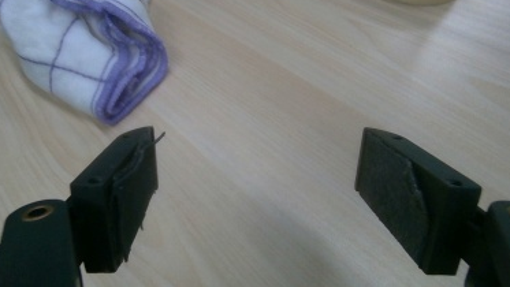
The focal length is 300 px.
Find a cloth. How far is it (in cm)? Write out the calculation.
Location: (69, 3)
Edges: (12, 42), (162, 42)
Apparent size = 162 - 12 = 150 px
True size ≈ 9.8 cm
Depth = focal length × true size / apparent size = 300 × 9.8 / 150 = 19.6 cm
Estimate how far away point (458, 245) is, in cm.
6.7
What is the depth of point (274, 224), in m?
0.143
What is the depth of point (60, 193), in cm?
16.2
